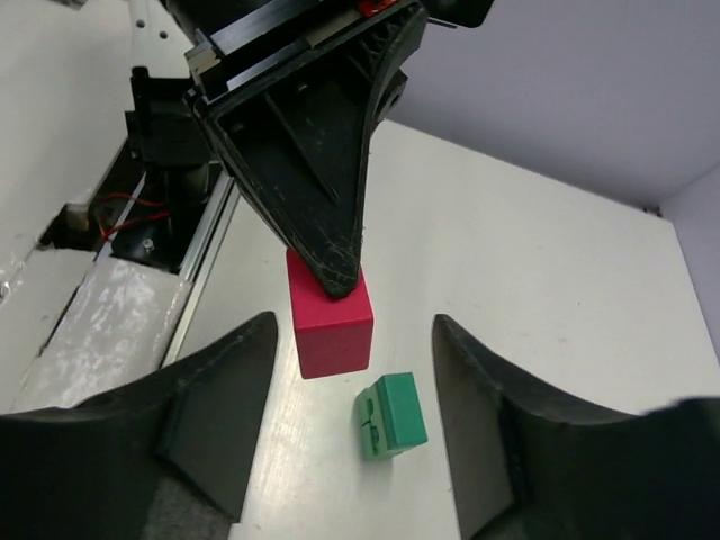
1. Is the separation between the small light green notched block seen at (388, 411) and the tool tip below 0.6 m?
Yes.
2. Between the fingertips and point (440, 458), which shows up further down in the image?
Point (440, 458).
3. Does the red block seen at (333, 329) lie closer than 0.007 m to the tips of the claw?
No.
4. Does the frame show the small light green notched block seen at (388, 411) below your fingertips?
Yes.
